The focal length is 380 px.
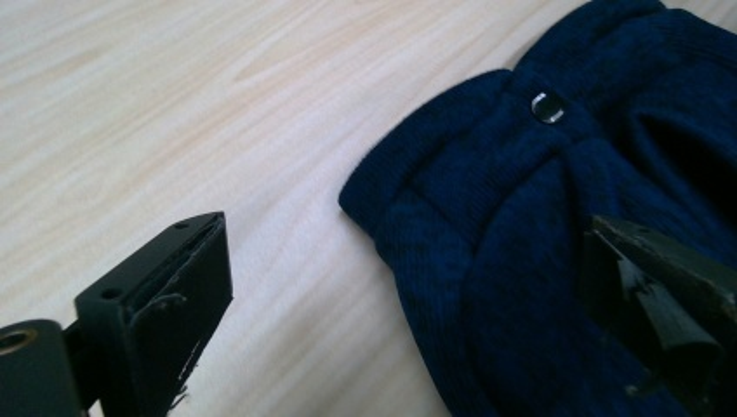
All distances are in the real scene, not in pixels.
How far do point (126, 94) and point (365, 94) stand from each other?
10.6 cm

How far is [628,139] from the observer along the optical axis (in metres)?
0.128

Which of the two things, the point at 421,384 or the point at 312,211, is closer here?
the point at 421,384

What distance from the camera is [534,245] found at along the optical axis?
0.103 m

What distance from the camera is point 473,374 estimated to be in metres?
0.110

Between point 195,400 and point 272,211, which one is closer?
point 195,400

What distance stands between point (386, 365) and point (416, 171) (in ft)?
0.217

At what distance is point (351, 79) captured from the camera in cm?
17.1

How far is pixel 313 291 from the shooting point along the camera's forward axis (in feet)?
0.441

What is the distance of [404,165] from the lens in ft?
0.426

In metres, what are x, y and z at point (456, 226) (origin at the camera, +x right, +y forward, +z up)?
(0.027, 0.115, -0.005)

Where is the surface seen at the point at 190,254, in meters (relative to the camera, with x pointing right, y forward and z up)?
(-0.036, 0.076, -0.009)

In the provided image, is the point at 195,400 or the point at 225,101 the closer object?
the point at 195,400

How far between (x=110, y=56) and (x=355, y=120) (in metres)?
0.119

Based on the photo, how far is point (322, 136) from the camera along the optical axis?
15.9cm

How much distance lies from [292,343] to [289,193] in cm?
5.6

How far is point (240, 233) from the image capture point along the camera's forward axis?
0.142 metres

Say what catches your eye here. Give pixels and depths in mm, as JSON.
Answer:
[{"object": "button", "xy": [548, 106], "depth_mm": 137}, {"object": "fabric", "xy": [522, 261], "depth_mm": 102}]
